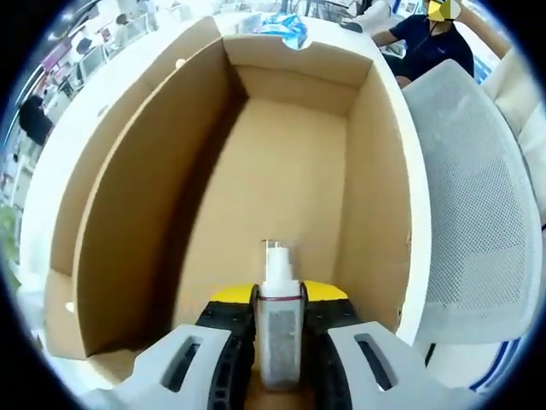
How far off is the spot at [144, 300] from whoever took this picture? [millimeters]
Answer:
102 millimeters
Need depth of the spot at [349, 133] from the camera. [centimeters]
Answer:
17.7 centimeters
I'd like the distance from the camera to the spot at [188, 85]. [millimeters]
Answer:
110 millimeters
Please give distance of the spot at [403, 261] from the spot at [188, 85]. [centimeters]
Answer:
18.3 centimeters
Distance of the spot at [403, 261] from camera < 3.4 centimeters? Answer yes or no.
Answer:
no
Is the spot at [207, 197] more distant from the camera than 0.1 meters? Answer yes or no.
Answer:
yes
